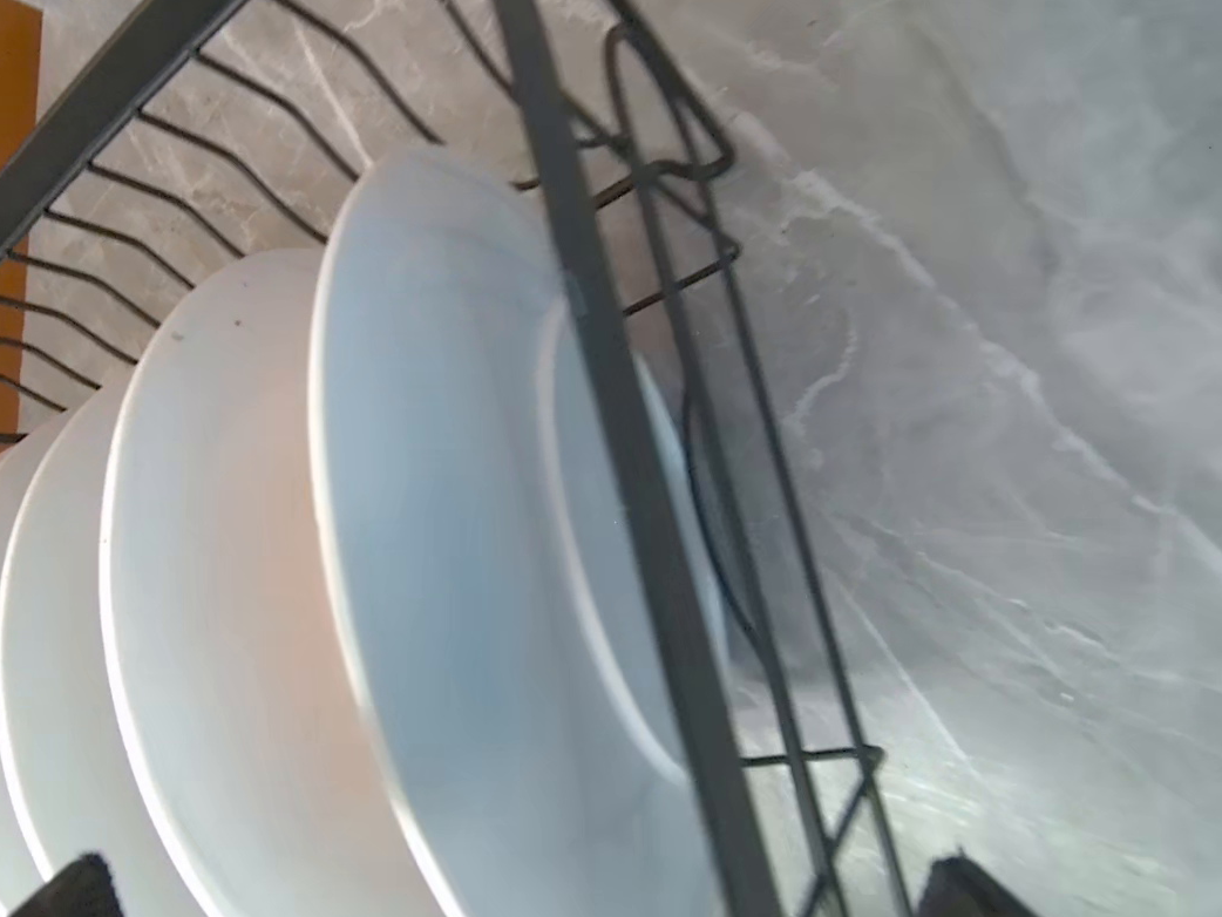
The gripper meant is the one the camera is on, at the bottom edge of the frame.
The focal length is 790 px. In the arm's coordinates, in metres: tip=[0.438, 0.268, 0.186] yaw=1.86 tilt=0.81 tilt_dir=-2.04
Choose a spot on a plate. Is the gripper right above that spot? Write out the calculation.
Plate: pixel (240, 722)
Where the gripper would land: (872, 660)
Error right in the image ~ -0.064 m
Error up in the image ~ 0.009 m, ignoring height (the point only appears below the landing spot because of the viewpoint)
Image right, in the arm's axes = (cos(yaw), sin(yaw)) = (cos(1.86), sin(1.86)) = (-0.285, 0.958)
Image up, in the arm's axes = (-sin(yaw), cos(yaw)) = (-0.958, -0.285)
Move = error right * image right + error up * image up = -0.064 * (-0.285, 0.958) + 0.009 * (-0.958, -0.285) = (0.010, -0.064) m
Target = tip + move = (0.438, 0.268) + (0.010, -0.064) = (0.448, 0.204) m
Length of the move = sqrt(0.010**2 + (-0.064)**2) = 0.065 m
Lined up (within 0.02 m)? 0.065 >= 0.02, so no
